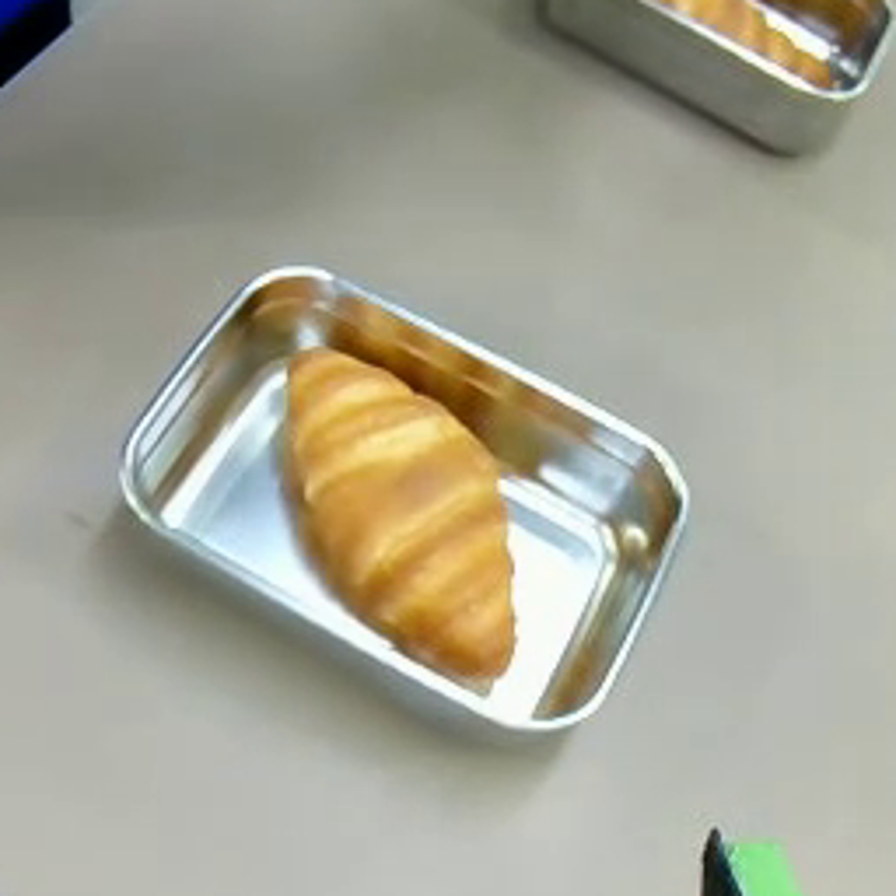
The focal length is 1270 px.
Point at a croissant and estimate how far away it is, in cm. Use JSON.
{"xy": [400, 509], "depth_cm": 44.8}
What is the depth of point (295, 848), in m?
0.431
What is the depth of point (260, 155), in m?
0.572
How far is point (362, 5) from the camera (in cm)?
62.8
